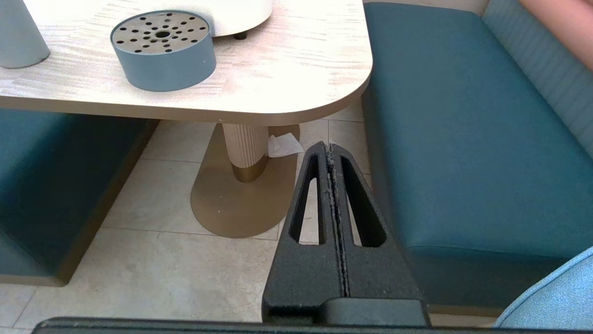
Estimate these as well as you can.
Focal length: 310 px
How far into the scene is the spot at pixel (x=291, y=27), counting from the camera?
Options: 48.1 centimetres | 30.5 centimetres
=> 48.1 centimetres
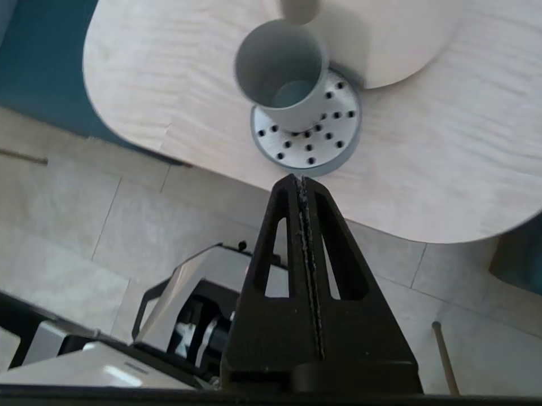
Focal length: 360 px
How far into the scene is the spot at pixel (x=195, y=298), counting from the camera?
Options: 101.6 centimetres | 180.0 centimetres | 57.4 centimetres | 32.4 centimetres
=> 101.6 centimetres
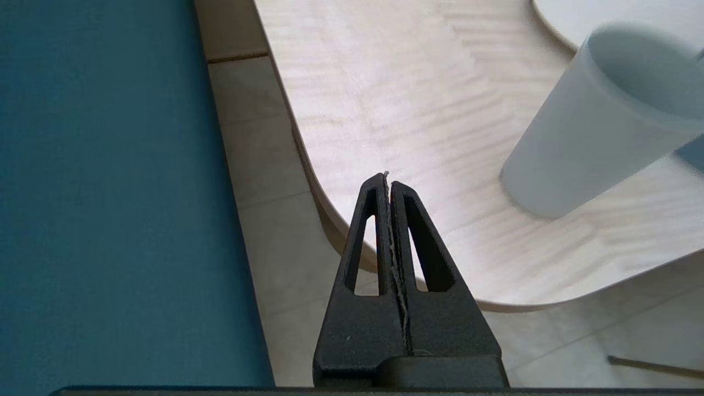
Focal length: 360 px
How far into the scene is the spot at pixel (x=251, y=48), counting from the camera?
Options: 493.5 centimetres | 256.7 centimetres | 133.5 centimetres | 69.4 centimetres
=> 133.5 centimetres
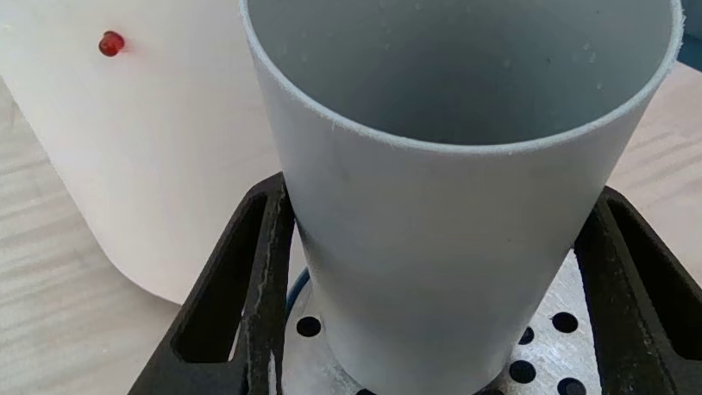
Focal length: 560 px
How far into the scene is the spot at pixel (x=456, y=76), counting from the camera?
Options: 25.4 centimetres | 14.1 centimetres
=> 14.1 centimetres
